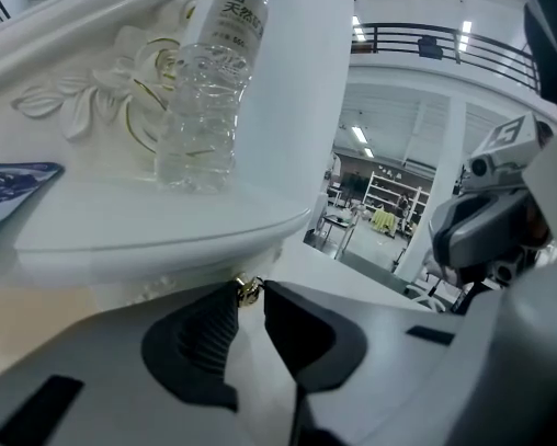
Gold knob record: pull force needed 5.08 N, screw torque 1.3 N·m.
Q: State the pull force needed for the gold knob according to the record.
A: The pull force needed for the gold knob is 5.08 N.
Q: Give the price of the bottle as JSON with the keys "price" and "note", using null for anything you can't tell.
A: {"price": null, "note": "The price of the bottle can't be told from the photo."}
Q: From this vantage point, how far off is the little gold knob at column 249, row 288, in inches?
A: It's 4.1 inches away.
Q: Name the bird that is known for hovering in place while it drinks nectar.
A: The hummingbird is known for hovering while it drinks nectar.
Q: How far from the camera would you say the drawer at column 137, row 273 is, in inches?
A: I'd say 1.7 inches.
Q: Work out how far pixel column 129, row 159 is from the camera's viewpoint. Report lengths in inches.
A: The camera is 4.2 inches from pixel column 129, row 159.
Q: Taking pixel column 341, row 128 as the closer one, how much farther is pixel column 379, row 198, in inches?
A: Something like 22.0 inches.
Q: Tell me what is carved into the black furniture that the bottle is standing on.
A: The furniture is white, not black, and it has leaves and flowers carved on it.
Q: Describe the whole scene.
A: A black two-fingered gripper is at a small gold knob on a piece of white furniture with carved floral decoration, where a clear plastic bottle stands. Behind it is a large, bright indoor space with shelving, a yellow-green cloth and an upper level with a dark railing. Part of a white and dark robotic-looking machine is on the right.
